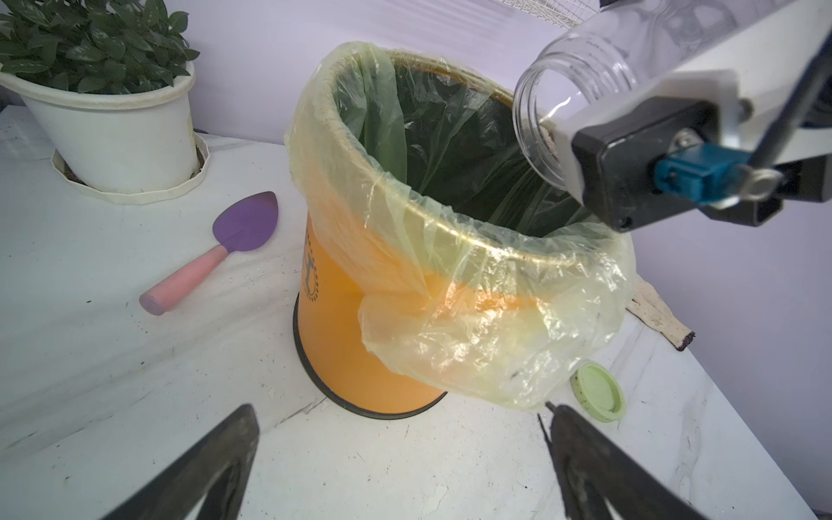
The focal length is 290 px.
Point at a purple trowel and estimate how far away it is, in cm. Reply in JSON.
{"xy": [247, 222], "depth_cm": 40.6}
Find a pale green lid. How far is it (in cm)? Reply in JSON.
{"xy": [596, 388], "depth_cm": 43.8}
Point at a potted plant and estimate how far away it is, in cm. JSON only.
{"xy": [93, 58], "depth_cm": 27.2}
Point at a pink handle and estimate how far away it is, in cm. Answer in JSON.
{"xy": [171, 289], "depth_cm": 30.1}
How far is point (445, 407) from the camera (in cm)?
35.4
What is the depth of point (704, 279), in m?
0.598
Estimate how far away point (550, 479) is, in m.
0.344
